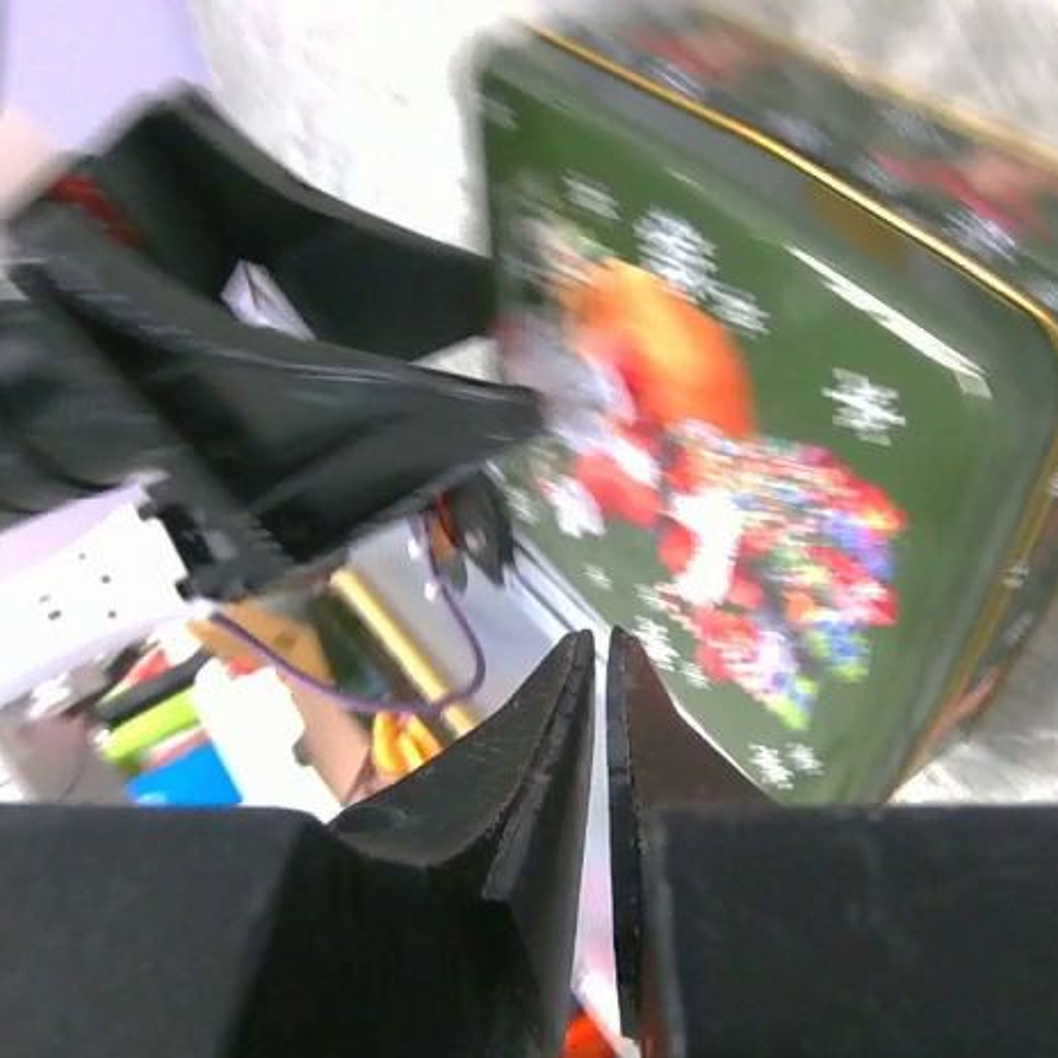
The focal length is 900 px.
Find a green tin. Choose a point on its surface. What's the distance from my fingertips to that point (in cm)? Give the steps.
Where the fingertips would meet: pixel (597, 654), depth ≈ 14.9 cm
Green tin: pixel (853, 343), depth ≈ 15.1 cm
Ahead = object depth - fingertip depth = 15.1 - 14.9 = 0.2 cm
Right of the fingertips ≈ 4.3 cm
Down from the fingertips ≈ -5.2 cm
Distance = √(ahead² + right² + down²) = √(0.2² + 4.3² + (-5.2)²) = 6.8 cm
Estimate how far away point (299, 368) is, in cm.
21.2
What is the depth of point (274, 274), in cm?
27.7
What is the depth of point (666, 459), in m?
0.222
